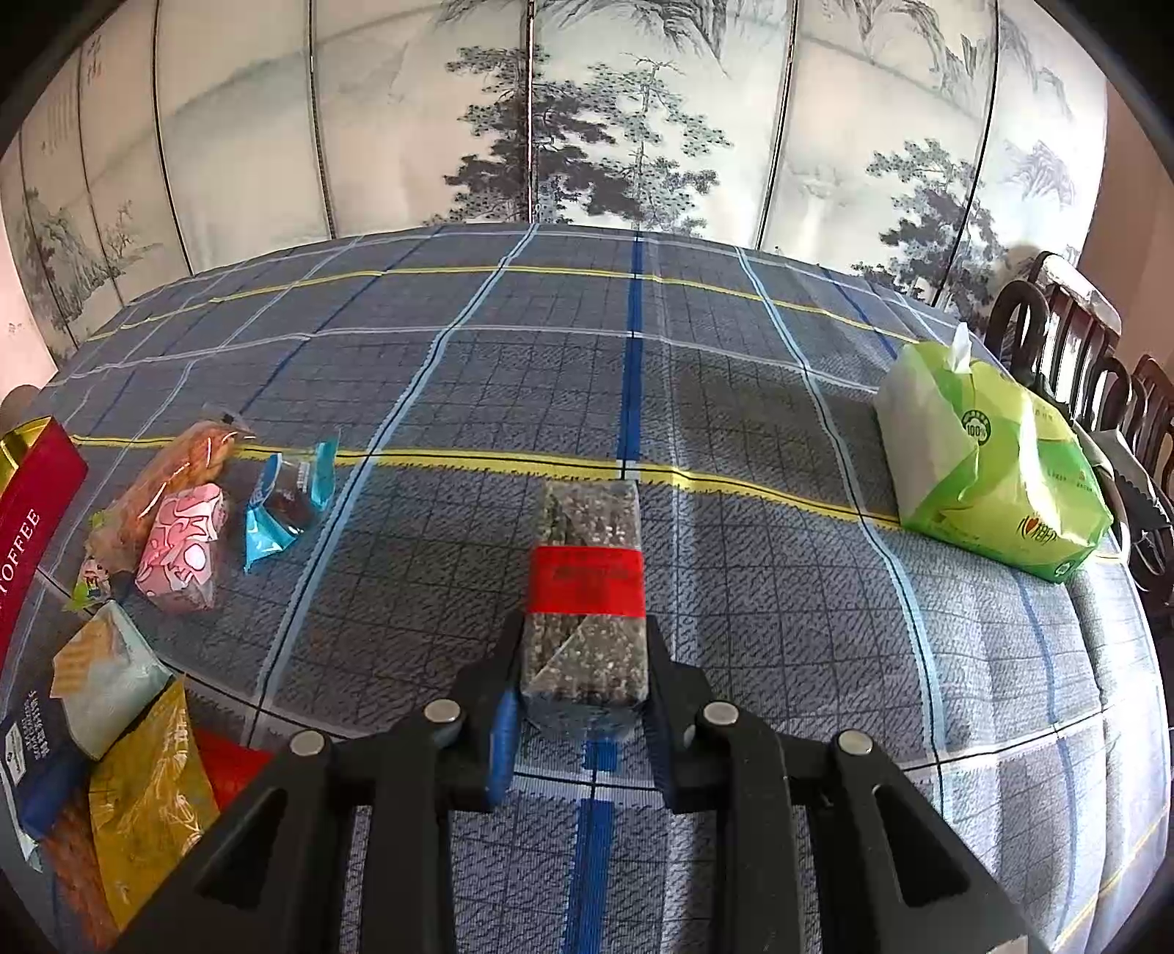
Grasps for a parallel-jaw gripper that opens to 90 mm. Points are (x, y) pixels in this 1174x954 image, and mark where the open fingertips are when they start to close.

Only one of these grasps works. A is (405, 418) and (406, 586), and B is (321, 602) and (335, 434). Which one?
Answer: B

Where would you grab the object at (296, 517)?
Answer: [[241, 520], [383, 521]]

